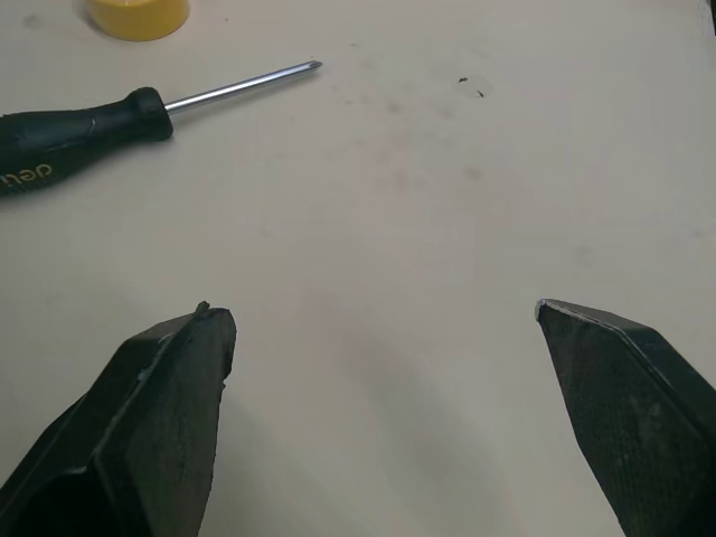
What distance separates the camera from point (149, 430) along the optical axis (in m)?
0.061

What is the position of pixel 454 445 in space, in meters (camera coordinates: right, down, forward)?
(0.027, 0.050, 0.123)

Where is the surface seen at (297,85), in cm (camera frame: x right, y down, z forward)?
(-2.5, -7.6, 17.9)

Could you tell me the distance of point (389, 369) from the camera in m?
0.135

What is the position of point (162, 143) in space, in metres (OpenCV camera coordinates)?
(-0.073, -0.047, 0.162)

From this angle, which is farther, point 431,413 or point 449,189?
point 449,189

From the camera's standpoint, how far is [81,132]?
152 mm

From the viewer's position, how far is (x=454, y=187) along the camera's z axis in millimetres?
169

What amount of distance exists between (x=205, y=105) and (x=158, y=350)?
0.439 feet

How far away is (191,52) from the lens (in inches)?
7.05

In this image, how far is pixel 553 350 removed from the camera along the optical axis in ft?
0.308

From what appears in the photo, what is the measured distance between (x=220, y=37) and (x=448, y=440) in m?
0.178

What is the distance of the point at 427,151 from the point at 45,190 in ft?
0.463

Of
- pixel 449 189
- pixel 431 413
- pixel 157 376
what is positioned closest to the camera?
pixel 157 376

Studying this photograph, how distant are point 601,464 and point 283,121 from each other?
151 millimetres

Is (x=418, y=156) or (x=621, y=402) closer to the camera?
(x=621, y=402)

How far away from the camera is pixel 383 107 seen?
0.180 meters

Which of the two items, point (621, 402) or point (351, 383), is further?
point (351, 383)

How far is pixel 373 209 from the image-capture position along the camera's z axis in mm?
162

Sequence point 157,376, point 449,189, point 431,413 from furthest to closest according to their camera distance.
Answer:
point 449,189, point 431,413, point 157,376

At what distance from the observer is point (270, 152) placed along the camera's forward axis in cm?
16.6

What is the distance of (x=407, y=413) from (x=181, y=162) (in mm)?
117

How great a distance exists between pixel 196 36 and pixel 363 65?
0.232 ft
